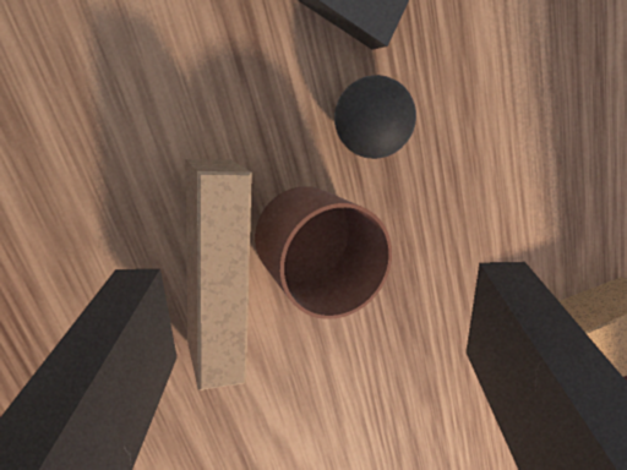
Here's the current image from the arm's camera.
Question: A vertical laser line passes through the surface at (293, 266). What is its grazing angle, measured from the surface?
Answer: ~90°

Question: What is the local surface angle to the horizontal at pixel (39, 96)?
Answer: ~0°

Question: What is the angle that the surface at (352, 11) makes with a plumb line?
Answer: ~89°

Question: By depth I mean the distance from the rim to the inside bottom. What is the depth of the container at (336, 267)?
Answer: ~3.0 cm

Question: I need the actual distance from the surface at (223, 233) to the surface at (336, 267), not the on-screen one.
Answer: ~5.8 cm

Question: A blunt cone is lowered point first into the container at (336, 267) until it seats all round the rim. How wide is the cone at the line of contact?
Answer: ~3.4 cm

